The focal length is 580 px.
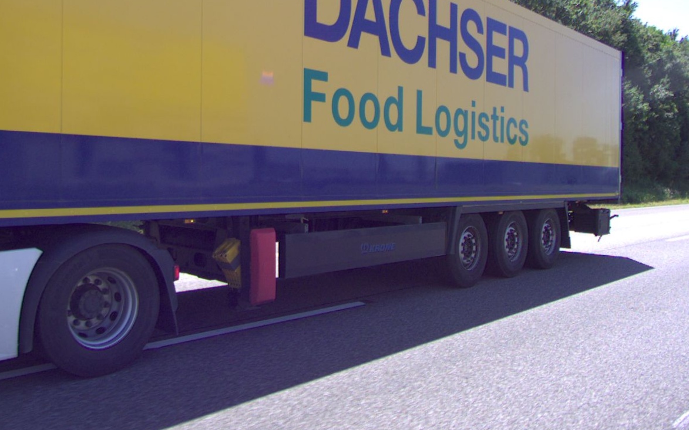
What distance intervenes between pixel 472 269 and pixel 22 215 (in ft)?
20.2

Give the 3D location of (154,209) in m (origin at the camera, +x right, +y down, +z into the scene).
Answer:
(-1.46, -0.04, 4.32)

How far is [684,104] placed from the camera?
60.2 m

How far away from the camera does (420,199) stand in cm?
718

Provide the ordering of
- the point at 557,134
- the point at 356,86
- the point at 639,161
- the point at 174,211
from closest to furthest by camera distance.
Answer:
the point at 174,211, the point at 356,86, the point at 557,134, the point at 639,161

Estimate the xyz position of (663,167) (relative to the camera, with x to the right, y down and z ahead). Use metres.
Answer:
(26.39, -4.02, 53.86)

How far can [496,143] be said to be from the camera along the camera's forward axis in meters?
8.60

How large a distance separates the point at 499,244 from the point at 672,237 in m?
8.99

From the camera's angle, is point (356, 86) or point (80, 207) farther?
point (356, 86)

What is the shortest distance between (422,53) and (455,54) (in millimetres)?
791

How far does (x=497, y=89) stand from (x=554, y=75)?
198 cm

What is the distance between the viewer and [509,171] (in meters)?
8.90

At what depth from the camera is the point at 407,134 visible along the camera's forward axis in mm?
6940

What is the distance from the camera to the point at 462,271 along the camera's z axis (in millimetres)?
8377

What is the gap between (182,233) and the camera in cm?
699

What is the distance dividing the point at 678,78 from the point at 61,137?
6309cm

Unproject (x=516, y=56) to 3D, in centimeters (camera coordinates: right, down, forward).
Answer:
(249, -226, 898)

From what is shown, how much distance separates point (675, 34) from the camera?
6927cm

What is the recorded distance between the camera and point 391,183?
6715 mm

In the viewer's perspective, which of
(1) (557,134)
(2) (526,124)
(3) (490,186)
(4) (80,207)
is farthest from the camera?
(1) (557,134)

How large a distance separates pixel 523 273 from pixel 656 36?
186ft

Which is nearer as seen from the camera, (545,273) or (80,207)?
(80,207)

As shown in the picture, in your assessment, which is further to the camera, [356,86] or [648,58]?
[648,58]
